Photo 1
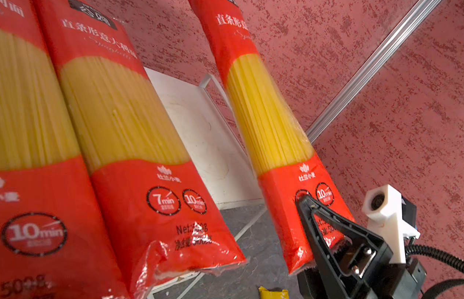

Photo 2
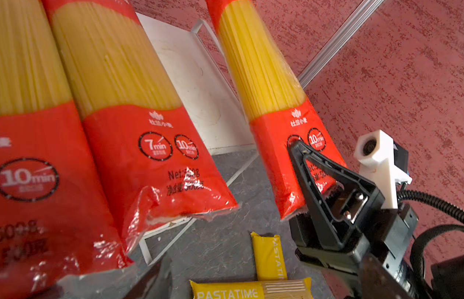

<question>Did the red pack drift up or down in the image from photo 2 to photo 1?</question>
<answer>down</answer>
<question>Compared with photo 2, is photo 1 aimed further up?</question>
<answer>yes</answer>
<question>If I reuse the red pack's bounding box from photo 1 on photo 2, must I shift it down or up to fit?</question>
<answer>up</answer>
